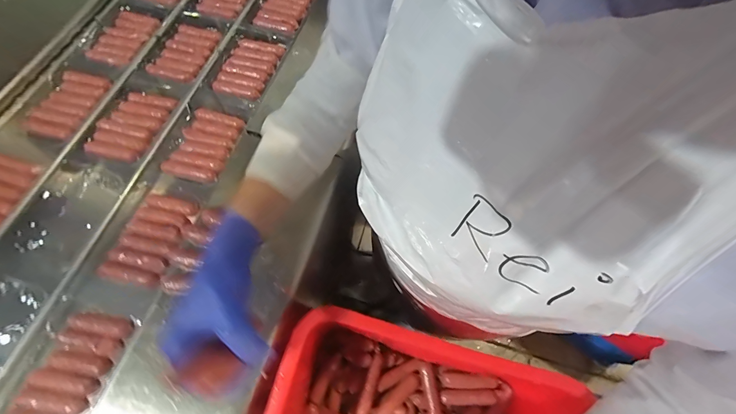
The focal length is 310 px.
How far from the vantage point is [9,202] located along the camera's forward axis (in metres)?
0.488

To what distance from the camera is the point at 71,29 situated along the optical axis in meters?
0.612

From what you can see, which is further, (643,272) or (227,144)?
(227,144)

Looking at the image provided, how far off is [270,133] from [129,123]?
358 mm

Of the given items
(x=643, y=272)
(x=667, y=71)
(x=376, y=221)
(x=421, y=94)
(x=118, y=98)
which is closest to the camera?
(x=667, y=71)

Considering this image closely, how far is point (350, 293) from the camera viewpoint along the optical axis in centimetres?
124.7

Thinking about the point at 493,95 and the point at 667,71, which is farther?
the point at 493,95

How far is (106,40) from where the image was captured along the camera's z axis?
2.065 ft

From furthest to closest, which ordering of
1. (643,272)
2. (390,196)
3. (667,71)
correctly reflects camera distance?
1. (390,196)
2. (643,272)
3. (667,71)

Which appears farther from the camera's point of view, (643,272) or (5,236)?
(5,236)

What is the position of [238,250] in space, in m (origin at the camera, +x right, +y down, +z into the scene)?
(-0.133, 0.045, 0.320)

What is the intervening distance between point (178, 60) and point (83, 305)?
1.495ft

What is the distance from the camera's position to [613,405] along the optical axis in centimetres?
28.3

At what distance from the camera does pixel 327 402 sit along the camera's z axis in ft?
1.722

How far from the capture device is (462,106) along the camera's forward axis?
164 millimetres

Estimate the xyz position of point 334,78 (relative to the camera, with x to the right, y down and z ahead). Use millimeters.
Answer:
(-36, -139, 335)

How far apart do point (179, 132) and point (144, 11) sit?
1.162ft

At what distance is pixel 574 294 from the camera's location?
0.168m

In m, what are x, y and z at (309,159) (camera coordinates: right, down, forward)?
(-0.071, -0.058, 0.379)

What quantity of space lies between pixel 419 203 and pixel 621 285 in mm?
120

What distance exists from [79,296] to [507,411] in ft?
2.179

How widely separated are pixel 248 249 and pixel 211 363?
0.112 m

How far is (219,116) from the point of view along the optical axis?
0.556 metres
